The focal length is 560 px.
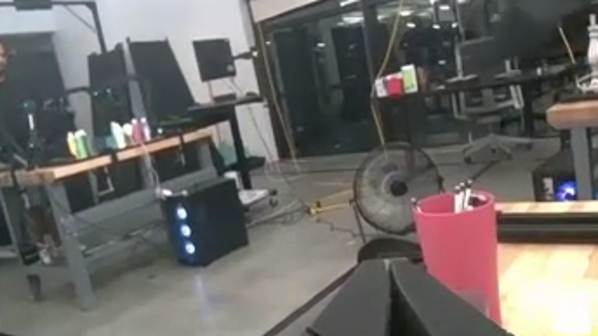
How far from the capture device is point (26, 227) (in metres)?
3.629

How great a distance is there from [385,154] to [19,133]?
7.584 ft

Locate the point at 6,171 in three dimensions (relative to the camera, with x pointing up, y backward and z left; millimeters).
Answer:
(-23, -3526, 1756)

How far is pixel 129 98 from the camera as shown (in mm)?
3690

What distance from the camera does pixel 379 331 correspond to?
7.3cm

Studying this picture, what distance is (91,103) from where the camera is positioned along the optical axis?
3.668 meters

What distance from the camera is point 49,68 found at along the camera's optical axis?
3.913 m

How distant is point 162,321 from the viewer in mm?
2941

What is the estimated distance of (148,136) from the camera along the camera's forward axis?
3.631m

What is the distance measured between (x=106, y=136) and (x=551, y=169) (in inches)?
104.04

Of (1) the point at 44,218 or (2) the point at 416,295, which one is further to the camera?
(1) the point at 44,218

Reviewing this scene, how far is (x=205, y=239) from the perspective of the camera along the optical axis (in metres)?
3.618

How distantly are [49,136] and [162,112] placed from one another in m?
0.708

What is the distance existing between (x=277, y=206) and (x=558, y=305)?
13.214 ft

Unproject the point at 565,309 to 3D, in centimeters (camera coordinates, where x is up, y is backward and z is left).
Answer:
(-13.9, -53.4, -26.4)

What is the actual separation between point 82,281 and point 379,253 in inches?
115.27

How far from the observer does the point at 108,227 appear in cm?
350.4

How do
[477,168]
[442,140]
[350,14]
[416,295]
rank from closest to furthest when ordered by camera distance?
[416,295], [477,168], [442,140], [350,14]

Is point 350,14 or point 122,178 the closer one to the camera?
point 122,178

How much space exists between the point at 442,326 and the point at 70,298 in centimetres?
387.4

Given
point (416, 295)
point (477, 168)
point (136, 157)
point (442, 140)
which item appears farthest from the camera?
point (442, 140)

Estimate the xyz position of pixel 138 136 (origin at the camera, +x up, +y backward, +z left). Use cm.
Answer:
(19.4, -361.6, 99.7)

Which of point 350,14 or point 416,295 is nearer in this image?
point 416,295
